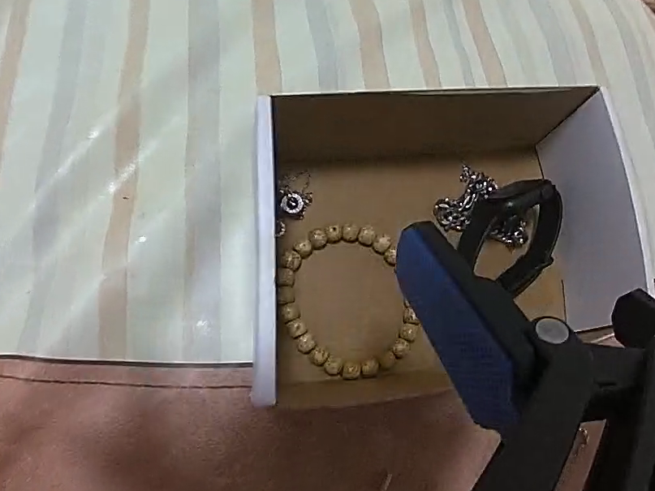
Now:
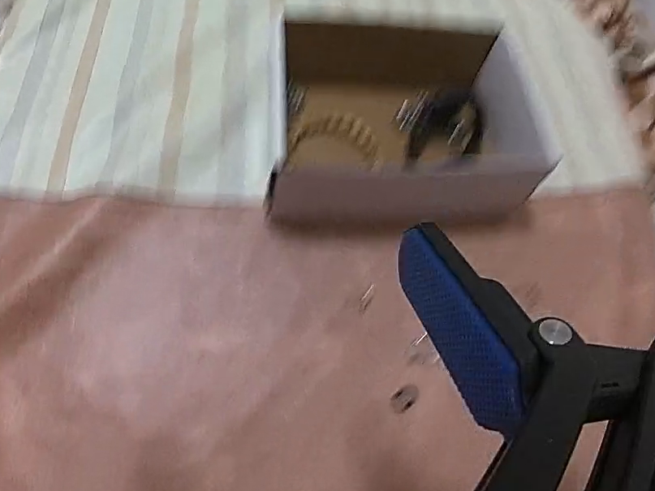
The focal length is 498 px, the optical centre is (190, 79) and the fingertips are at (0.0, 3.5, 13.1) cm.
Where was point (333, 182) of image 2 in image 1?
[349, 381]
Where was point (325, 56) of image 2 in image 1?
[334, 132]
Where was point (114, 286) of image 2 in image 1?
[58, 478]
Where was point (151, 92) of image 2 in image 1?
[83, 187]
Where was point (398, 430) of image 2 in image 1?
out of view
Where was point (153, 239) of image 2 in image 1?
[101, 423]
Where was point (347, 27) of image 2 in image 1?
[365, 95]
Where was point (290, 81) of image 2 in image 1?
[284, 174]
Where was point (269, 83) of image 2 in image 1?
[254, 177]
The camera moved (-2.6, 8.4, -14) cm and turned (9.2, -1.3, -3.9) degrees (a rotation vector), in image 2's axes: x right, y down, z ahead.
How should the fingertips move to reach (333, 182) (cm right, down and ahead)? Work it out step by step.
Match in image 1: (349, 381)
Lens distortion: too large to triangulate
Depth ≈ 26.2 cm
Right of the camera ≈ 7.8 cm
Down from the camera ≈ 5.6 cm
Offset = (right, down, depth) - fingertips = (7.8, 5.6, 26.2) - (0.0, 3.5, 13.1) = (7.8, 2.1, 13.1) cm
Between the fingers? no
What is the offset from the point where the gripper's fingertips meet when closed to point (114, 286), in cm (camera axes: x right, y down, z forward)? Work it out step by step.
Match in image 1: (58, 478)
Lens distortion: too large to triangulate
Depth ≈ 28.3 cm
Right of the camera ≈ -4.7 cm
Down from the camera ≈ 12.6 cm
Offset = (right, down, depth) - fingertips = (-4.7, 12.6, 28.3) - (0.0, 3.5, 13.1) = (-4.7, 9.1, 15.2) cm
Between the fingers? no
